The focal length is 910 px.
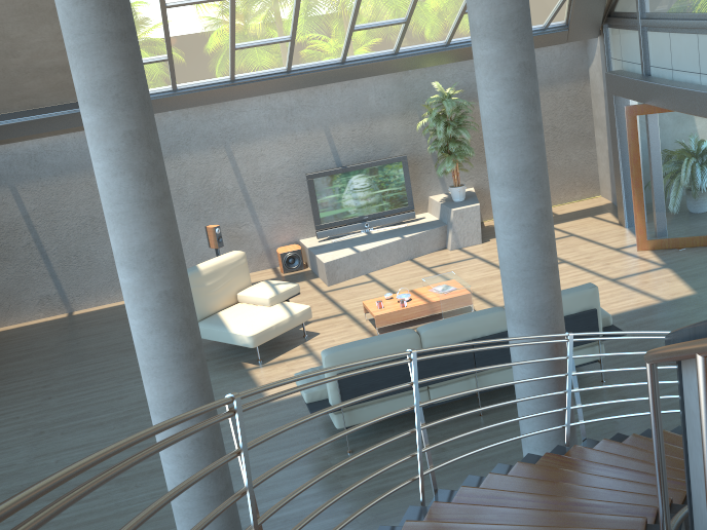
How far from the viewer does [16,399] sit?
1067 cm

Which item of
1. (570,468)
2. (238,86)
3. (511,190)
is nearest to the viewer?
(570,468)

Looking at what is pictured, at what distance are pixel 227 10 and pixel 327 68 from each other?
228 cm

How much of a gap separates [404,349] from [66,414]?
4098 millimetres

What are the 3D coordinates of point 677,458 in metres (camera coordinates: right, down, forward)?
(2.02, 1.21, 5.63)

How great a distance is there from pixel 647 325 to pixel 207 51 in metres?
6.16

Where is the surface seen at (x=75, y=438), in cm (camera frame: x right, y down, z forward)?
(-276, 172, 937)

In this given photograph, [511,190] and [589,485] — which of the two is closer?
[589,485]

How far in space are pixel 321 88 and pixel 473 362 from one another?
22.1 feet

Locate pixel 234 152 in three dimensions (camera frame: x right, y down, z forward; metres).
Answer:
(-1.76, -1.68, 13.62)

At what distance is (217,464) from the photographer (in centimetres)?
238

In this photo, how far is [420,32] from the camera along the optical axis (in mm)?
12152

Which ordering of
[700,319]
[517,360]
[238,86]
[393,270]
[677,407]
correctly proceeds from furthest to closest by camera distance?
[393,270], [238,86], [700,319], [677,407], [517,360]

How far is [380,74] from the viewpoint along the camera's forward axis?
13.0 m

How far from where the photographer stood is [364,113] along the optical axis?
13.9 meters

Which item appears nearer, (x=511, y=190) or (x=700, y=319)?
(x=511, y=190)

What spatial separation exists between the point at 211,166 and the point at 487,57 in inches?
342

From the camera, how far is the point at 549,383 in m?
5.97

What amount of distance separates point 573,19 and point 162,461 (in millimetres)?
9540

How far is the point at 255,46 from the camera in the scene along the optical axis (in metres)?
11.3

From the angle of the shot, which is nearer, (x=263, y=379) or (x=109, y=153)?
(x=109, y=153)

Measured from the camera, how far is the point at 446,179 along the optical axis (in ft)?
47.5

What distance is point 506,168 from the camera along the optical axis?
5584 millimetres
